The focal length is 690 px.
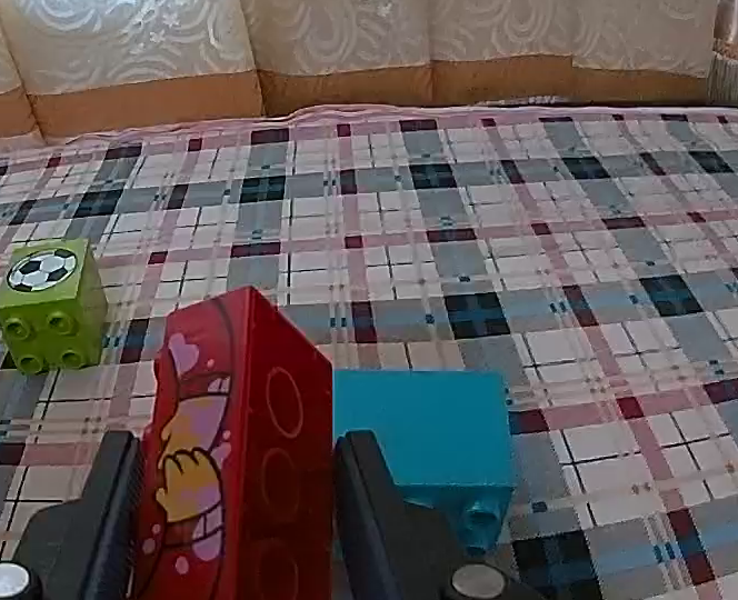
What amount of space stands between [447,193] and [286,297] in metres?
0.104

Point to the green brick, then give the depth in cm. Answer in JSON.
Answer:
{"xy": [53, 305], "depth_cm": 21.0}

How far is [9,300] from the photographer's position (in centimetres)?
20.9

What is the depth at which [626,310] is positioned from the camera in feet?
0.826

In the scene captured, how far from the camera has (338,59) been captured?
1.263 feet

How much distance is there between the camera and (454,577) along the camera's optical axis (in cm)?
8.2

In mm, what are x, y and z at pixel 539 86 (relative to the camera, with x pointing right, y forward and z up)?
(112, 410, 132)

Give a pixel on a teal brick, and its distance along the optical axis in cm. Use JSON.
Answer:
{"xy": [431, 438], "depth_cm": 16.4}

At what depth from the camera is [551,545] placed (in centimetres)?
17.3

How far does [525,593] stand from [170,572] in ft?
0.164

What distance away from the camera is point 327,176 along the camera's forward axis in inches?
13.27

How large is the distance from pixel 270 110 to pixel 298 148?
0.057 meters

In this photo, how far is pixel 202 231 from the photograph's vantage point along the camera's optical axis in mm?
298

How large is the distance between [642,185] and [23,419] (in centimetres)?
30.0

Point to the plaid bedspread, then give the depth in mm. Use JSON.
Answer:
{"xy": [726, 343], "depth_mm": 234}

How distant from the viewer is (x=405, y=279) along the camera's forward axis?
0.269m

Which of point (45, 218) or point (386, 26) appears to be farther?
point (386, 26)

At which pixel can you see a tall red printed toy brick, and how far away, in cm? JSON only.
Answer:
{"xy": [237, 488], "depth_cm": 9.6}

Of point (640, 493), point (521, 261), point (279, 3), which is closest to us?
point (640, 493)

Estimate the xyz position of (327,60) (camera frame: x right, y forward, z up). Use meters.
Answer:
(-0.021, 0.385, 0.140)

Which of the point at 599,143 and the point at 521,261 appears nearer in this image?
the point at 521,261
